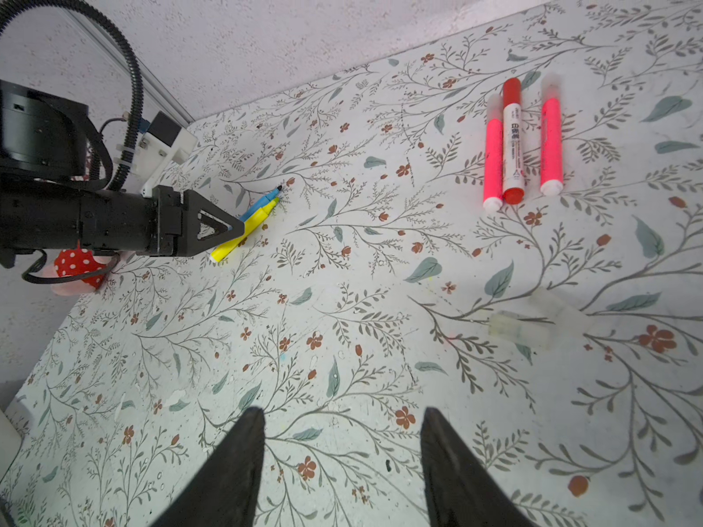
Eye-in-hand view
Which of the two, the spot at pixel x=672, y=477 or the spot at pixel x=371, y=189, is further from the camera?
The spot at pixel x=371, y=189
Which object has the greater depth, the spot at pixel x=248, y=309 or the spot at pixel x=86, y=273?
The spot at pixel x=86, y=273
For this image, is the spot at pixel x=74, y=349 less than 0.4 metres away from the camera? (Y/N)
N
